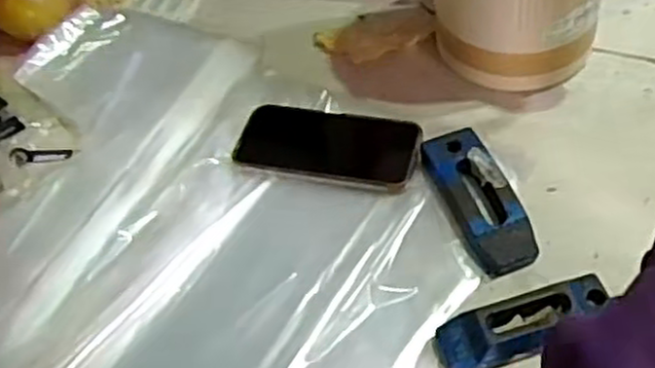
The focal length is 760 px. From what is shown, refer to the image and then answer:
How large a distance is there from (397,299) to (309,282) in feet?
0.24

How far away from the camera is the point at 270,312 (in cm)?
59.7

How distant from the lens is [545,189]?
63.9 centimetres

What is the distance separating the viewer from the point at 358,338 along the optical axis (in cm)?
57.3

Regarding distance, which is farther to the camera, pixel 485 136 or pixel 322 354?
pixel 485 136

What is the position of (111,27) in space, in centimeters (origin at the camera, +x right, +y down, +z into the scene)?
(-22.1, -16.2, 81.1)

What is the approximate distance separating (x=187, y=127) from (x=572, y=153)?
0.35 m

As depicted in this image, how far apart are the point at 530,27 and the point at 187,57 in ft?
1.12

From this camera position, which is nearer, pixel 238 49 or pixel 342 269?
pixel 342 269

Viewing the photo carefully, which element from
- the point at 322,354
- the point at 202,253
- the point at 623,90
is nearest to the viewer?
the point at 322,354

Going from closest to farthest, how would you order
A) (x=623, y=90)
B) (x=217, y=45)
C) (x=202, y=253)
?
1. (x=202, y=253)
2. (x=623, y=90)
3. (x=217, y=45)

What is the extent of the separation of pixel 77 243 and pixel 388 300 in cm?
26.1

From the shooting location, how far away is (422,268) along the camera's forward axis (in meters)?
0.60

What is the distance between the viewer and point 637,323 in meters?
0.26

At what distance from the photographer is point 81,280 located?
2.067 ft

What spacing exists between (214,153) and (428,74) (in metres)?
0.22

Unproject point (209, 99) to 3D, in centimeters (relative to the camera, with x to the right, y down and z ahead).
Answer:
(-10.9, -8.0, 73.2)

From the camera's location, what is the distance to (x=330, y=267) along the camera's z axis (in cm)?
61.6

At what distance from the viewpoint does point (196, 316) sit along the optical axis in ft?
1.98

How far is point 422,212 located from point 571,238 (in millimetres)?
124

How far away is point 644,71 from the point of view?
721 millimetres

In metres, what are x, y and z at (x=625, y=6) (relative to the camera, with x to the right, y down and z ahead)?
(0.315, -0.188, 0.777)
